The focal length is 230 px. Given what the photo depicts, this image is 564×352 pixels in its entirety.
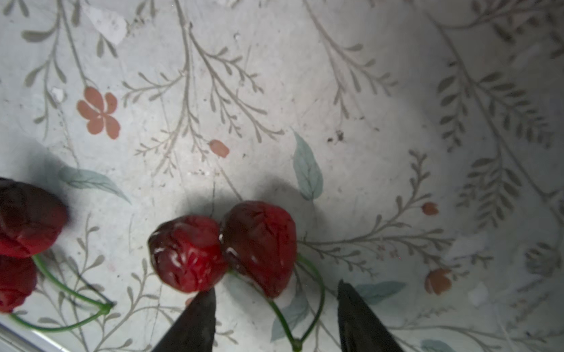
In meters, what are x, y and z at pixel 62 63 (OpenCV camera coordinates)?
(-0.083, -0.040, 0.083)

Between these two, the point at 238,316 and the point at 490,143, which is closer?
the point at 490,143

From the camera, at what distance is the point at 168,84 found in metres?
0.083

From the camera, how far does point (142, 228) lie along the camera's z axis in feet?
0.327

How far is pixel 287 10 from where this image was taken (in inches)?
2.97

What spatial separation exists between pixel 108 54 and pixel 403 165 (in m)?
0.117

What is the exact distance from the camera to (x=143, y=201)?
0.096 m

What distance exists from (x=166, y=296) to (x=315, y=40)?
12.2 centimetres

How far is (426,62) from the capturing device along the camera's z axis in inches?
3.07

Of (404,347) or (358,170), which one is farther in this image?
(404,347)

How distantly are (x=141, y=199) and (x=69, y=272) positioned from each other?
2.14 inches

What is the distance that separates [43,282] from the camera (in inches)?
4.32

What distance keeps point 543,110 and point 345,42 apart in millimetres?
74

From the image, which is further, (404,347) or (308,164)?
(404,347)

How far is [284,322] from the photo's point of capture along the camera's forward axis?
10.9cm

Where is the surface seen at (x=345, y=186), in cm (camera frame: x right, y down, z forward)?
(2.5, 0.4, 9.1)

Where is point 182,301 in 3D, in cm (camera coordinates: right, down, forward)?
(-4.7, 5.6, 10.9)

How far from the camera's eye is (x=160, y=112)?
86 millimetres

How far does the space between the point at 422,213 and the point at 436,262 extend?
23mm

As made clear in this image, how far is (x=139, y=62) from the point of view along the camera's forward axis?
0.268ft

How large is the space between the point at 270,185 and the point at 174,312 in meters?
0.077
